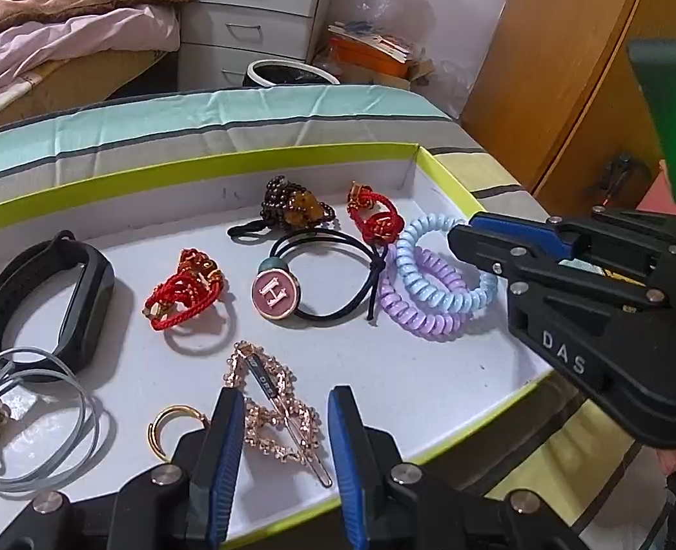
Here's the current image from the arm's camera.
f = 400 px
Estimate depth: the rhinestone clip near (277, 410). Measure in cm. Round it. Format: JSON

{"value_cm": 13}

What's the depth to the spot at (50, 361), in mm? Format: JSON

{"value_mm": 107}

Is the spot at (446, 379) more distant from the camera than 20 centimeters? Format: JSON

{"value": false}

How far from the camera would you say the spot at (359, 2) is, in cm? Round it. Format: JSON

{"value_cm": 117}

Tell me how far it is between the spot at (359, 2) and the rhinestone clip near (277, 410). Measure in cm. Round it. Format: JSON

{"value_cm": 146}

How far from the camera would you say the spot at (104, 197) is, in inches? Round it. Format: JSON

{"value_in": 6}

